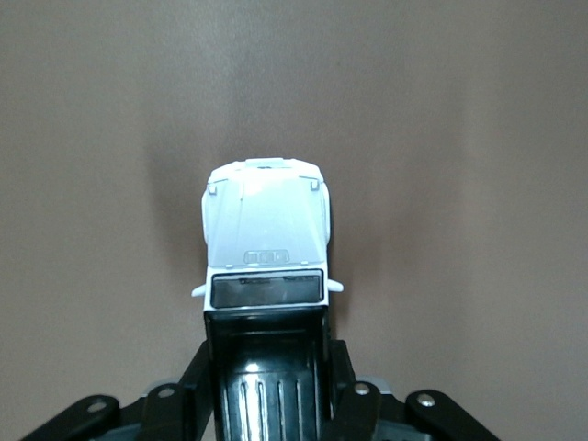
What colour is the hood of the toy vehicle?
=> White
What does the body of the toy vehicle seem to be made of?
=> Plastic
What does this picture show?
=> A white and black toy vehicle seen from above between dark gripper fingers, against a plain greyish-beige surface.
If I'm looking through this camera, how far away is the jeep at [266, 258]? Give it in metres.
=> about 0.132m
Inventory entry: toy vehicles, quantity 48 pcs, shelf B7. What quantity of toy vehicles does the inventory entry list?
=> 48 pcs
